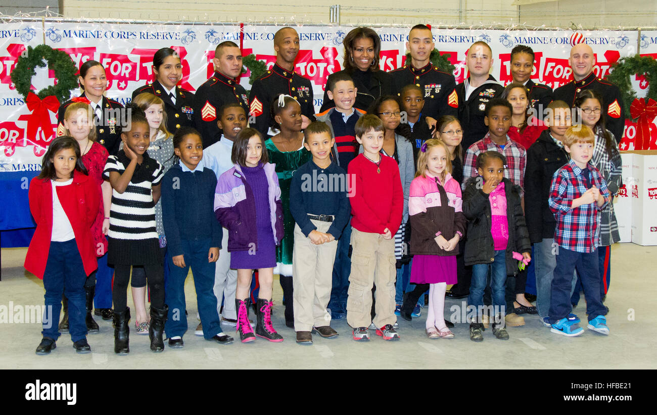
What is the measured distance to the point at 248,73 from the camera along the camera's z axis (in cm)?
729

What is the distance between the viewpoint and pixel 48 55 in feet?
23.0

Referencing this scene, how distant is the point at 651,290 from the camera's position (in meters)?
5.64

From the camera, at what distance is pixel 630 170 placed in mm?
7598

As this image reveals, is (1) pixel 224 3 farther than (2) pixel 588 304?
Yes

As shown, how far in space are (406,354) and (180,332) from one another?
1428mm

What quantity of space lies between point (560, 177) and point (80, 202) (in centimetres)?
312

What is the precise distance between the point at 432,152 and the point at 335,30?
3.56 metres

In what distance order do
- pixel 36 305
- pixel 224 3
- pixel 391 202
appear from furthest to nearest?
pixel 224 3
pixel 36 305
pixel 391 202

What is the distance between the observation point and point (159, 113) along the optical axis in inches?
176

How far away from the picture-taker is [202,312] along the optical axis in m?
4.28

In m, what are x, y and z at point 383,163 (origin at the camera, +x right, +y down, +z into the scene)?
(0.37, -0.29, 4.39)

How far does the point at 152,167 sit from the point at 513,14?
356 inches

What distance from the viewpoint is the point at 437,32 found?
7738mm

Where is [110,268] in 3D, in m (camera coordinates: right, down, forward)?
(-1.59, 0.45, 4.84)

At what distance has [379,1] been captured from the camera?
10.4 meters

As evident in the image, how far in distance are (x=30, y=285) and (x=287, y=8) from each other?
5.90 m

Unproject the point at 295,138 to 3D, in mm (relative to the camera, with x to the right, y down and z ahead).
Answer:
(-228, -481, 4648)

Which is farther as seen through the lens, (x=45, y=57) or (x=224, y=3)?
(x=224, y=3)

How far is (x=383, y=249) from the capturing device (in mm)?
4398

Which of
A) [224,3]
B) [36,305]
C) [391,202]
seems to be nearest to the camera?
[391,202]

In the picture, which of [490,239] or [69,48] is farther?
[69,48]

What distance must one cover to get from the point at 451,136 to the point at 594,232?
1.17m
